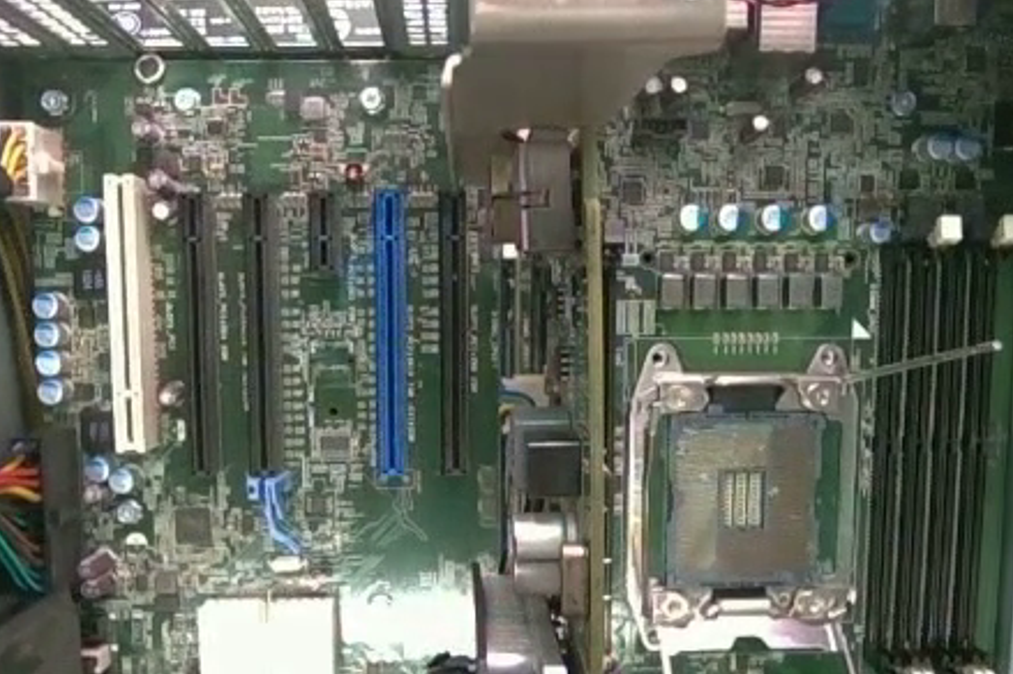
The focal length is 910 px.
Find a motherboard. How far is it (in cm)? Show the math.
Position in the image: (289, 361)
Edge pixels: (50, 412), (1008, 401)
Span in pixels = √((1008 − 50)² + (412 − 401)²) = 958 px
True span ≈ 31.6 cm
Depth = focal length × true span / span in pixels = 910 × 31.6 / 958 = 30.0 cm
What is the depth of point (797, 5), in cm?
25.9
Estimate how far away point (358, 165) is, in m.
0.287
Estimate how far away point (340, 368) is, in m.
0.295
